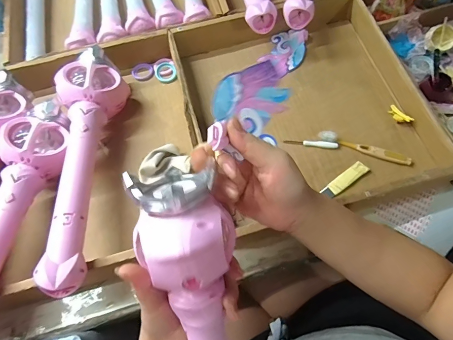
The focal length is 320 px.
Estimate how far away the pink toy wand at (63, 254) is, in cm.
43.8
